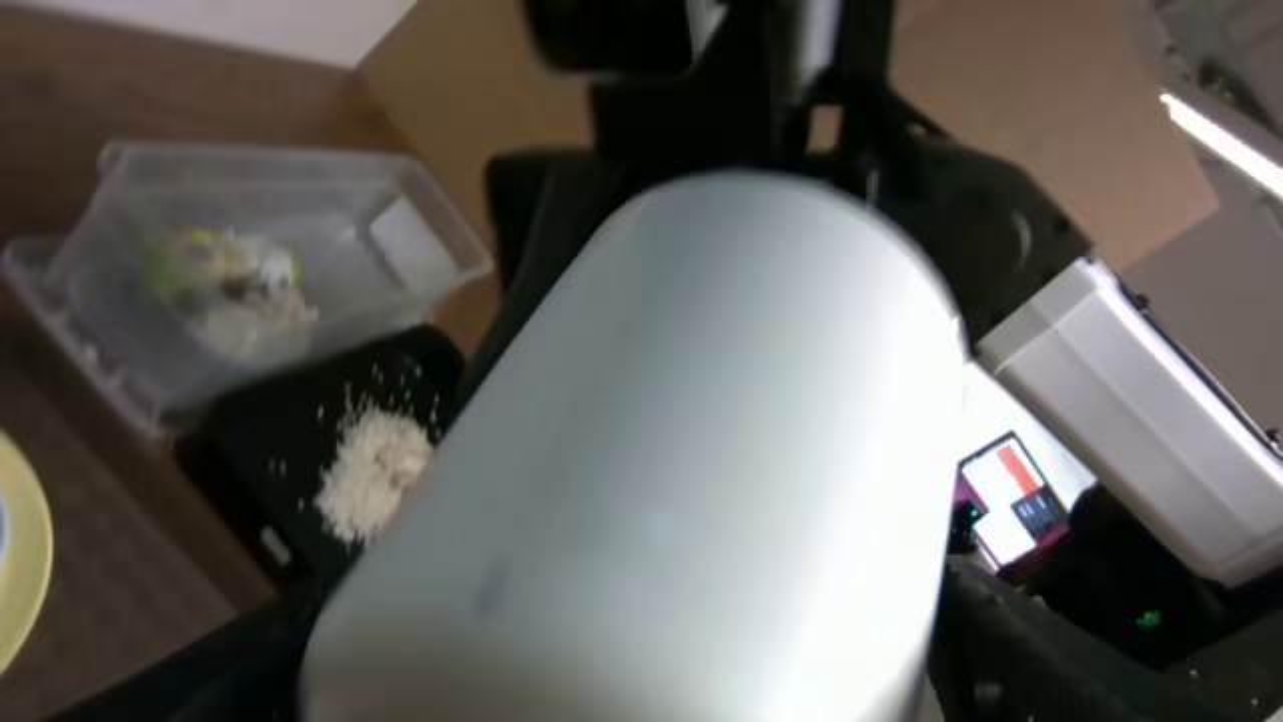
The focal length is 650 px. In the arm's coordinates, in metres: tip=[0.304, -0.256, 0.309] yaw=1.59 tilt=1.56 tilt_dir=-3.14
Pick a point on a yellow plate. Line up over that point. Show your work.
Yellow plate: pixel (29, 550)
Where the gripper would land: (640, 592)
Offset right in the image ~ -0.070 m
Offset up in the image ~ 0.148 m
Image right, in the arm's axes = (cos(yaw), sin(yaw)) = (cos(1.59), sin(1.59)) = (-0.019, 1.000)
Image up, in the arm's axes = (-sin(yaw), cos(yaw)) = (-1.000, -0.019)
Move = offset right * image right + offset up * image up = -0.070 * (-0.019, 1.000) + 0.148 * (-1.000, -0.019) = (-0.147, -0.073) m
Target = tip + move = (0.304, -0.256) + (-0.147, -0.073) = (0.157, -0.329) m
Length of the move = sqrt((-0.147)**2 + (-0.073)**2) = 0.164 m
Lined up before moving (within 0.02 m)? 0.164 >= 0.02, so no
